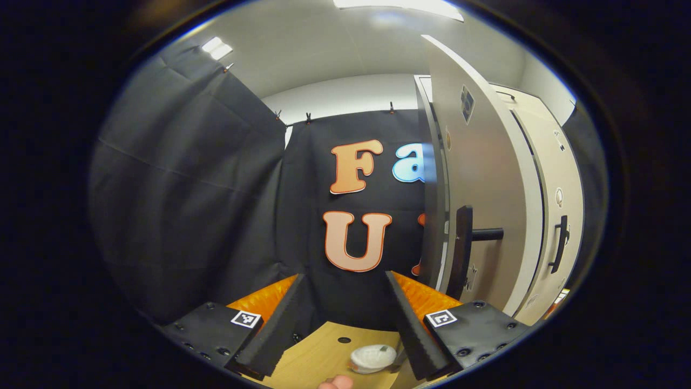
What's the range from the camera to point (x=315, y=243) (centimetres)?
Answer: around 79.2 centimetres
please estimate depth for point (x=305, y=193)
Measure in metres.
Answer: around 0.837 metres
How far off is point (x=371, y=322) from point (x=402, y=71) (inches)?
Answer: around 85.0 inches
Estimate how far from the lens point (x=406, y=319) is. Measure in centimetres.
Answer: around 7.2 centimetres
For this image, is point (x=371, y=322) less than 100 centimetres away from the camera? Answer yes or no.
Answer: yes
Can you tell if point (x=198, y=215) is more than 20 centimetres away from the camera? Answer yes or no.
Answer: yes
